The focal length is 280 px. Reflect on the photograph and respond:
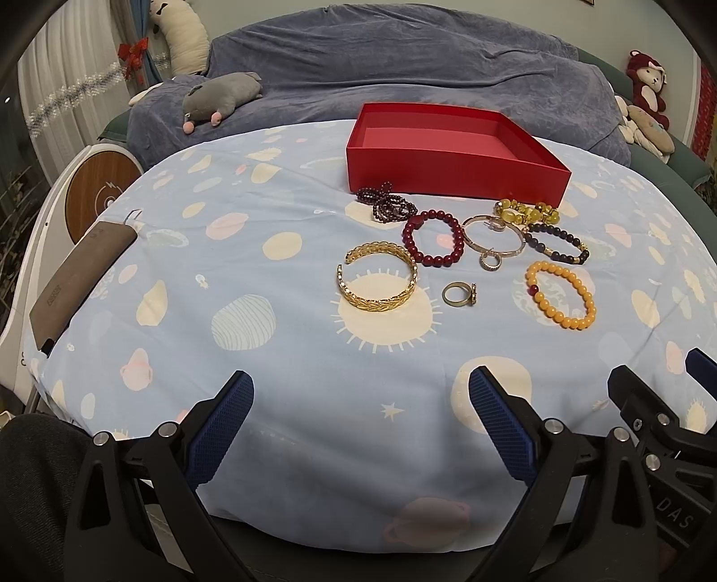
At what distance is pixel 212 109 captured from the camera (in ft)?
2.598

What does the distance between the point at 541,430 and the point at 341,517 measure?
0.319ft

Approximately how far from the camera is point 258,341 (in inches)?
6.50

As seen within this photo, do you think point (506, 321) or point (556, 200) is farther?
point (556, 200)

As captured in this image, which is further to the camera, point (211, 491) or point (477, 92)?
point (477, 92)

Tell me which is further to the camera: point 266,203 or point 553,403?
point 266,203

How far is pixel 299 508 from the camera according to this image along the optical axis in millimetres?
101

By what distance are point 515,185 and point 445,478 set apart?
267 mm

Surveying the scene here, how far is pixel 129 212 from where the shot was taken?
0.325 metres

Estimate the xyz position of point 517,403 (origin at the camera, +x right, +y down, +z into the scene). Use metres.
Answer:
(0.056, 0.040, 0.080)

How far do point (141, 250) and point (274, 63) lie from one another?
1.362 metres

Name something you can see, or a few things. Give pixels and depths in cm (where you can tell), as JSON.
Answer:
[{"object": "dark red bead bracelet", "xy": [433, 237]}, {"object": "grey plush toy", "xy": [220, 101], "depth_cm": 78.7}, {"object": "tangled garnet strand", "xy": [388, 205]}, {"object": "brown pouch", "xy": [81, 278]}, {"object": "black bead bracelet", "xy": [558, 244]}, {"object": "gold woven cuff", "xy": [377, 280], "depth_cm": 19.2}]

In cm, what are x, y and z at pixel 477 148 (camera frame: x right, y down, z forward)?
(17.8, -21.6, 35.1)

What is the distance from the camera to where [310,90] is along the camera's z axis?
1.019 m

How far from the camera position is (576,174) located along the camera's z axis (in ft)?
1.036

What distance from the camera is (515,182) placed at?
23.6 centimetres

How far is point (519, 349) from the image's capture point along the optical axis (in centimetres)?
14.9

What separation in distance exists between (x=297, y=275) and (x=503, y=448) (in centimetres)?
17.1
